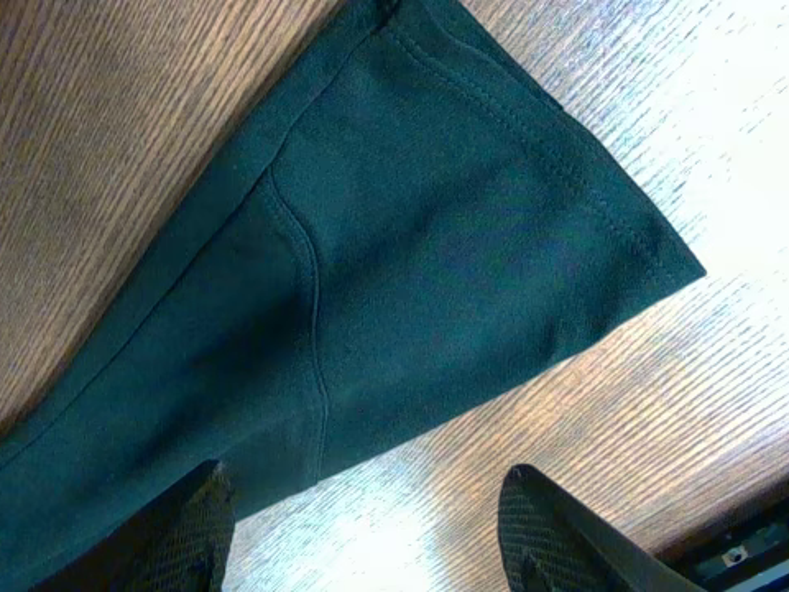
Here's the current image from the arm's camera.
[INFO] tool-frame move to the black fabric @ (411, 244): Right: 0.01 m, then up: 0.01 m, then forward: 0.09 m.
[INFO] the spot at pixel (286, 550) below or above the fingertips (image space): Below.
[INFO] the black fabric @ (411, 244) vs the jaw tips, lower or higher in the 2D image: Higher.
